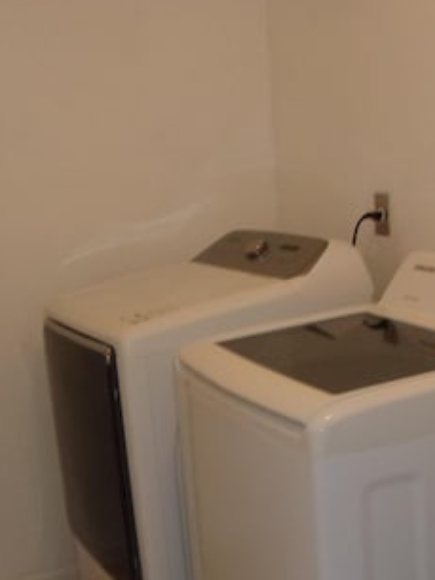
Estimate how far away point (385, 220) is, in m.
2.373
